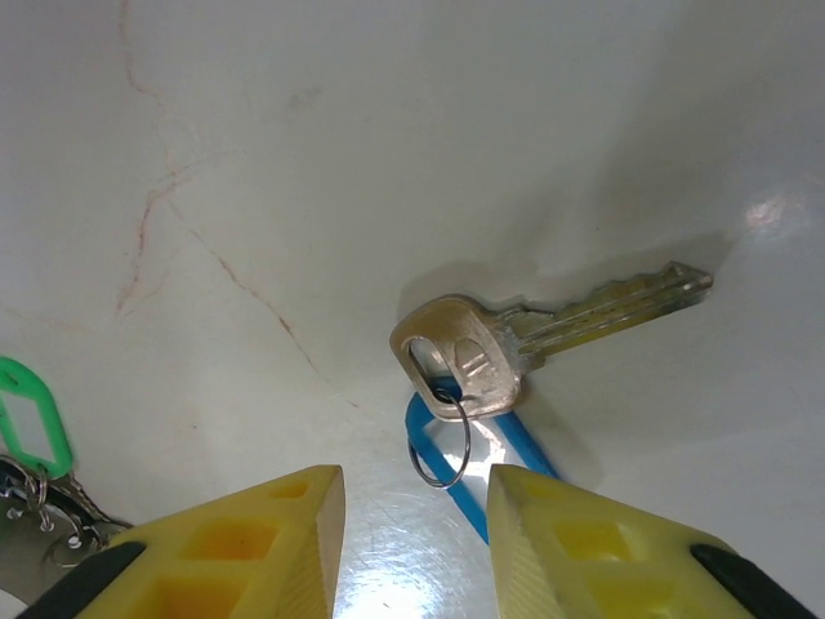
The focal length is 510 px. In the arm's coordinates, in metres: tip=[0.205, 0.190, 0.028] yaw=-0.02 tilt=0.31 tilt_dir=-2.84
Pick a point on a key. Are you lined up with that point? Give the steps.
Key: pixel (487, 348)
Going straight down, the gripper lands at: (434, 442)
Gap right in the picture ≈ 0.008 m
Gap up in the picture ≈ 0.025 m
Picture right, in the arm's axes = (cos(yaw), sin(yaw)) = (cos(-0.02), sin(-0.02)) = (1.000, -0.020)
Picture up, in the arm's axes = (-sin(yaw), cos(yaw)) = (0.020, 1.000)
Move = gap right × picture right + gap up × picture up = 0.008 × (1.000, -0.020) + 0.025 × (0.020, 1.000) = (0.009, 0.025) m
New position = tip + move = (0.205, 0.190) + (0.009, 0.025) = (0.214, 0.215) m
Length of the move = √(0.009² + 0.025²) = 0.027 m
Lined up (within 0.02 m)? 0.027 ≥ 0.02, so no
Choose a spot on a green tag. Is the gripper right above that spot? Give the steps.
Green tag: pixel (27, 400)
Going straight down, the gripper lands at: (434, 442)
Gap right in the picture ≈ -0.126 m
Gap up in the picture ≈ -0.025 m, ignoring height (the point only appears above the landing spot because of the viewpoint)
Picture right, in the arm's axes = (cos(yaw), sin(yaw)) = (cos(-0.02), sin(-0.02)) = (1.000, -0.020)
Picture up, in the arm's axes = (-sin(yaw), cos(yaw)) = (0.020, 1.000)
Move = gap right × picture right + gap up × picture up = -0.126 × (1.000, -0.020) + (-0.025) × (0.020, 1.000) = (-0.127, -0.022) m
New position = tip + move = (0.205, 0.190) + (-0.127, -0.022) = (0.078, 0.168) m
Length of the move = √((-0.127)² + (-0.022)²) = 0.129 m
Lined up (within 0.02 m)? 0.129 ≥ 0.02, so no
